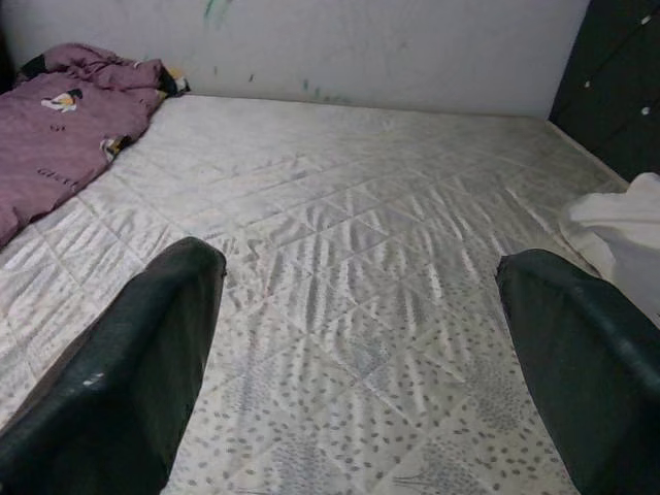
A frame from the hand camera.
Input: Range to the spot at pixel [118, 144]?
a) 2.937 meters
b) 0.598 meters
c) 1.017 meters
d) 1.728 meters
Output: c
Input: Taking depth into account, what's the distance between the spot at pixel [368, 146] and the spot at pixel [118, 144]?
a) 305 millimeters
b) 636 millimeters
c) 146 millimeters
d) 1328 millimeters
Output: b
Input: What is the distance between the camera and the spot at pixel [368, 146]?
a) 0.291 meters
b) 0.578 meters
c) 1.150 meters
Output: c
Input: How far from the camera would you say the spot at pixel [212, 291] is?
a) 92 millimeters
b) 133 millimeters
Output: a
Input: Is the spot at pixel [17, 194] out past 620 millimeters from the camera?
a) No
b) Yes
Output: b
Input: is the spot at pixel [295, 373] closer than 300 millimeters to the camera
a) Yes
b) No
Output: b
